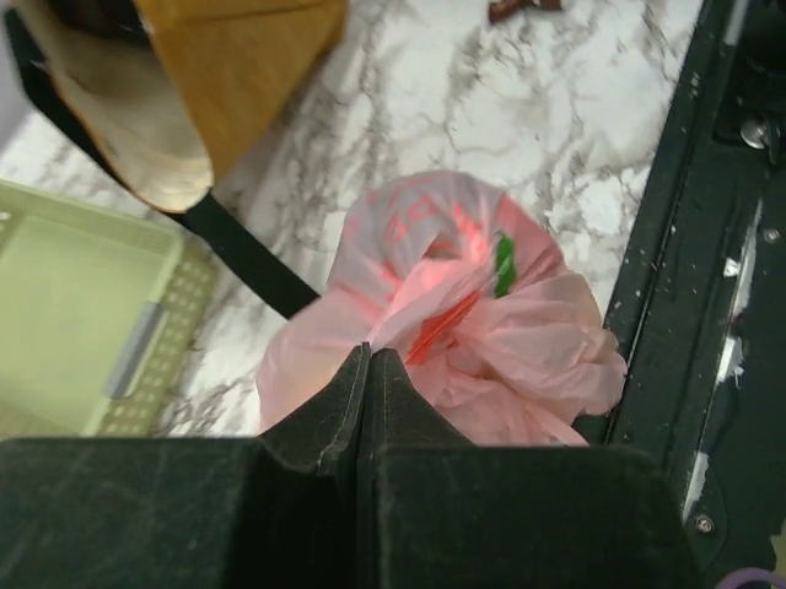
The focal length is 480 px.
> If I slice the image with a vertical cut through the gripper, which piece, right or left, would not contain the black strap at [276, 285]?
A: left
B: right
B
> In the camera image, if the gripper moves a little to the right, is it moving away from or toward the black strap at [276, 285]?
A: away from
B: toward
A
